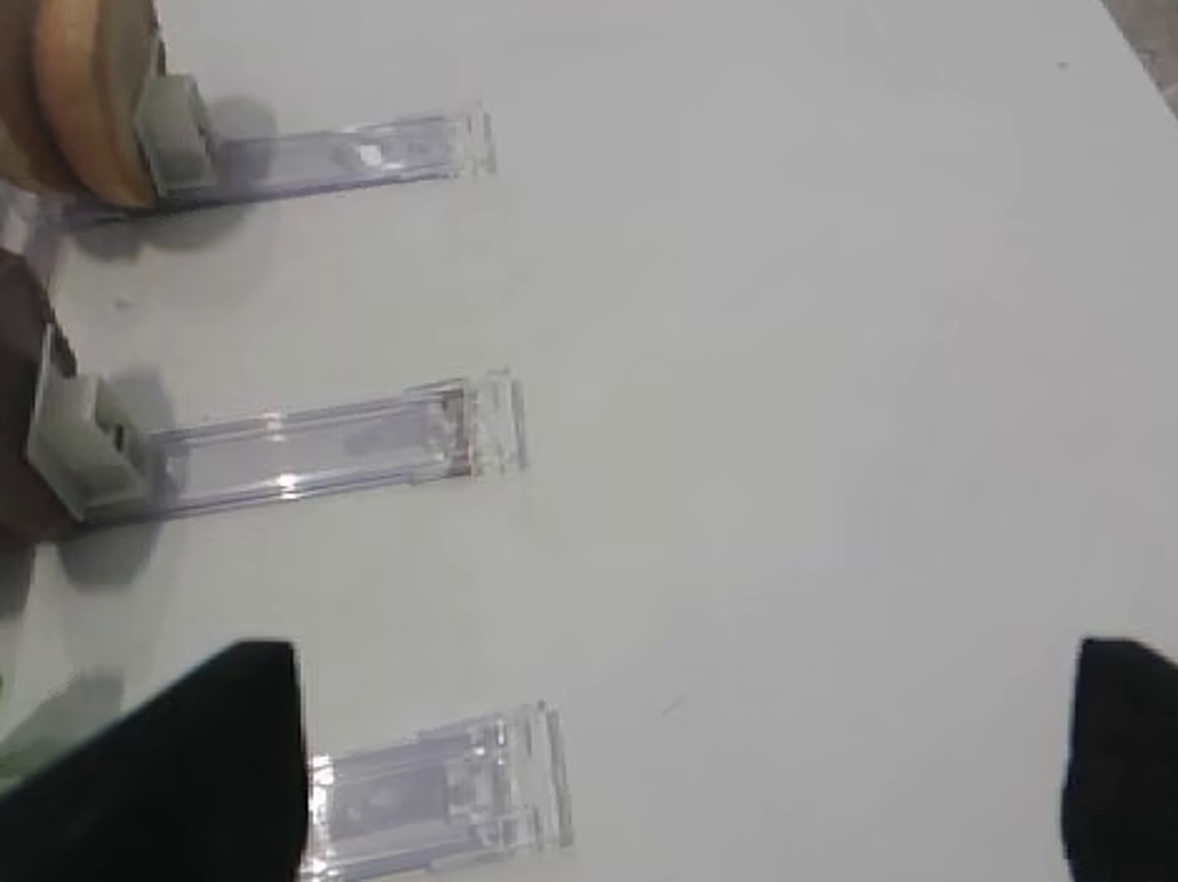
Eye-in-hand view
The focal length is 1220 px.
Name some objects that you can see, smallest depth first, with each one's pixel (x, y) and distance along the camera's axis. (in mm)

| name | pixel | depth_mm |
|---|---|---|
| clear plastic rail | [467, 427] | 409 |
| clear plastic rail | [454, 144] | 495 |

